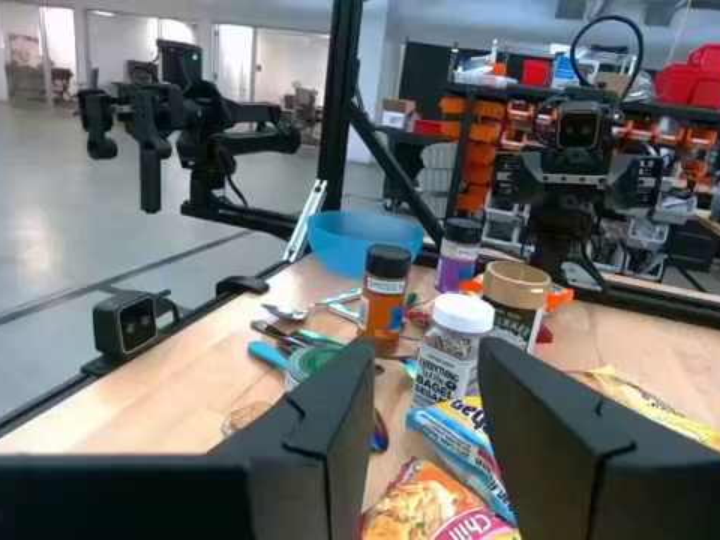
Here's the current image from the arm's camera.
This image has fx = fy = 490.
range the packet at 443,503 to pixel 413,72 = 476 centimetres
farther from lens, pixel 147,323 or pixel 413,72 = pixel 413,72
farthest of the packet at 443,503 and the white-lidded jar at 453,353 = the white-lidded jar
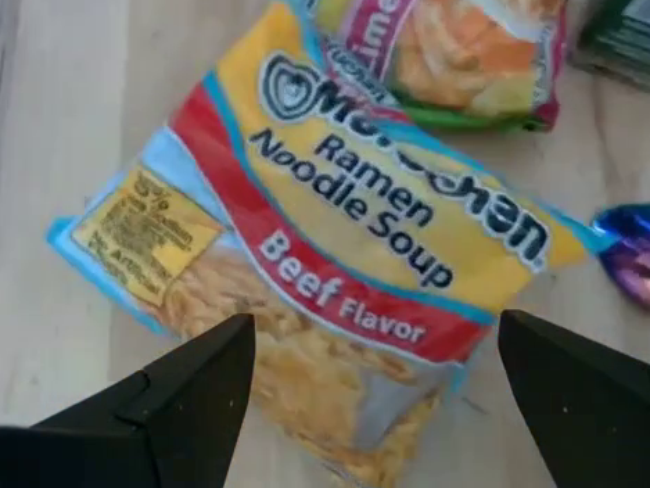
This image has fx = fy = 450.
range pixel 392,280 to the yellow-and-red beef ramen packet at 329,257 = 2 centimetres
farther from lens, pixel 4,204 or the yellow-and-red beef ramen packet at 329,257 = pixel 4,204
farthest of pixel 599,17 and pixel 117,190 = pixel 599,17
